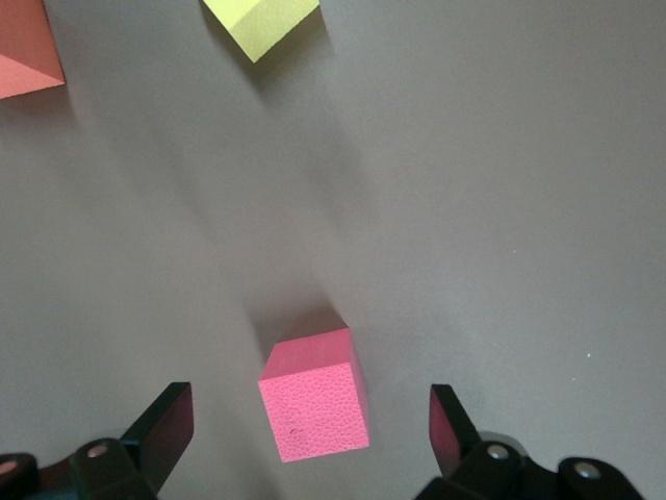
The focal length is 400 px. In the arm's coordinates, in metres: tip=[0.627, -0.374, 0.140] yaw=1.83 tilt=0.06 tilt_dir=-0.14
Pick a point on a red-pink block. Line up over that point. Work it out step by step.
Red-pink block: at (310, 382)
Going straight down, the gripper lands at: (327, 308)
Gap right in the image ≈ -0.008 m
Gap up in the image ≈ -0.032 m
Image right, in the arm's axes = (cos(yaw), sin(yaw)) = (cos(1.83), sin(1.83)) = (-0.256, 0.967)
Image up, in the arm's axes = (-sin(yaw), cos(yaw)) = (-0.967, -0.256)
Move = gap right × image right + gap up × image up = -0.008 × (-0.256, 0.967) + (-0.032) × (-0.967, -0.256) = (0.033, 0.000) m
Goal = tip + move = (0.627, -0.374) + (0.033, 0.000) = (0.660, -0.374) m
Distance to move = √(0.033² + 0.000²) = 0.033 m
Lined up to begin with (within 0.02 m)? 0.033 ≥ 0.02, so no
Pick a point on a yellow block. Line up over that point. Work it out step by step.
Yellow block: at (257, 23)
Going straight down, the gripper lands at: (327, 308)
Gap right in the image ≈ -0.034 m
Gap up in the image ≈ 0.187 m
Image right, in the arm's axes = (cos(yaw), sin(yaw)) = (cos(1.83), sin(1.83)) = (-0.256, 0.967)
Image up, in the arm's axes = (-sin(yaw), cos(yaw)) = (-0.967, -0.256)
Move = gap right × image right + gap up × image up = -0.034 × (-0.256, 0.967) + 0.187 × (-0.967, -0.256) = (-0.172, -0.081) m
Goal = tip + move = (0.627, -0.374) + (-0.172, -0.081) = (0.455, -0.455) m
Distance to move = √((-0.172)² + (-0.081)²) = 0.190 m
Lined up to begin with (within 0.02 m)? 0.190 ≥ 0.02, so no
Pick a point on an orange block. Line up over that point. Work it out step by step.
Orange block: at (31, 68)
Going straight down, the gripper lands at: (327, 308)
Gap right in the image ≈ -0.184 m
Gap up in the image ≈ 0.171 m
Image right, in the arm's axes = (cos(yaw), sin(yaw)) = (cos(1.83), sin(1.83)) = (-0.256, 0.967)
Image up, in the arm's axes = (-sin(yaw), cos(yaw)) = (-0.967, -0.256)
Move = gap right × image right + gap up × image up = -0.184 × (-0.256, 0.967) + 0.171 × (-0.967, -0.256) = (-0.118, -0.222) m
Goal = tip + move = (0.627, -0.374) + (-0.118, -0.222) = (0.509, -0.596) m
Distance to move = √((-0.118)² + (-0.222)²) = 0.251 m
Lined up to begin with (within 0.02 m)? 0.251 ≥ 0.02, so no
